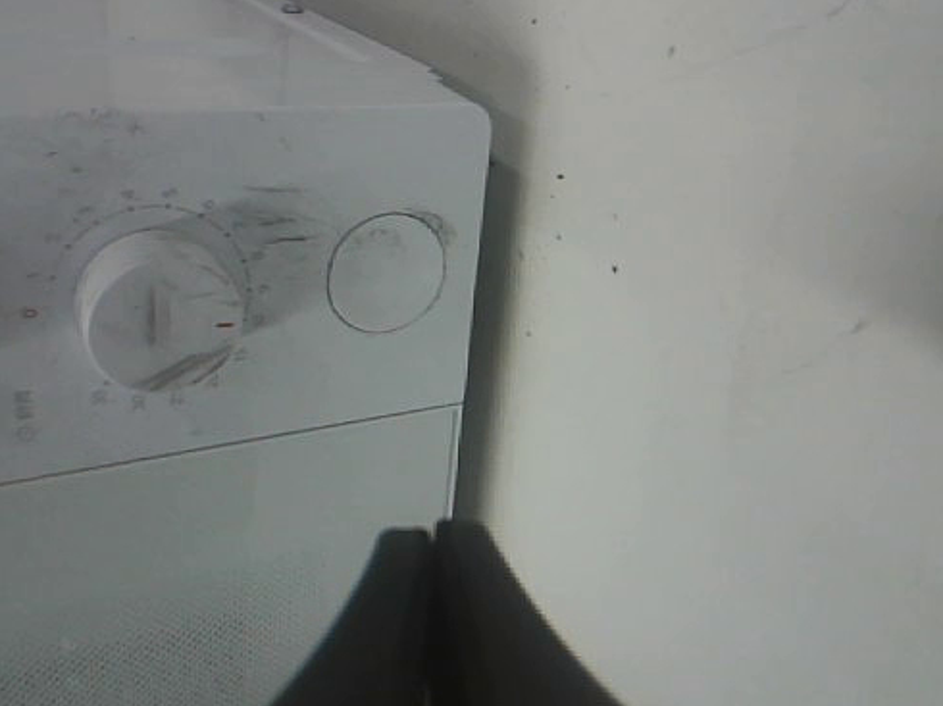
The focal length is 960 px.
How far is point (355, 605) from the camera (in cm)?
9.5
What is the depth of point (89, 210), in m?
0.226
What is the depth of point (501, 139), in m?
0.295
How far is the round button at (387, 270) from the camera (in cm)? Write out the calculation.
Physical span: about 3.4 cm
Edge pixels: (387, 214), (387, 331)
Span in pixels = 331 - 214 = 117 px
Depth = focal length * physical span / span in pixels = 960 * 3.4 / 117 = 27.9 cm
